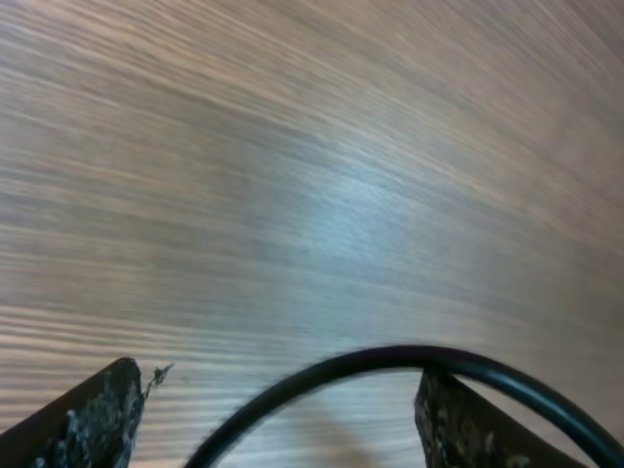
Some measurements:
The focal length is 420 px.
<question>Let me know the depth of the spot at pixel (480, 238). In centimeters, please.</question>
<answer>Approx. 35.1 centimeters</answer>
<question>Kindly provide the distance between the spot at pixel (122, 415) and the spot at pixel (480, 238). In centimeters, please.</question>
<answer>Approx. 32.1 centimeters</answer>
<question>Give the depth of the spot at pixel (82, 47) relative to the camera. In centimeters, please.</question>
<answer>Approx. 17.3 centimeters</answer>
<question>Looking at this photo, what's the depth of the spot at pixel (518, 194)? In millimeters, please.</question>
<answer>Approx. 357 millimeters</answer>
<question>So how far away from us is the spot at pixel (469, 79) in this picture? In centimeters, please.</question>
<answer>Approx. 29.1 centimeters</answer>
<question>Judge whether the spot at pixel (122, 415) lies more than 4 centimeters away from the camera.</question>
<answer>Yep</answer>
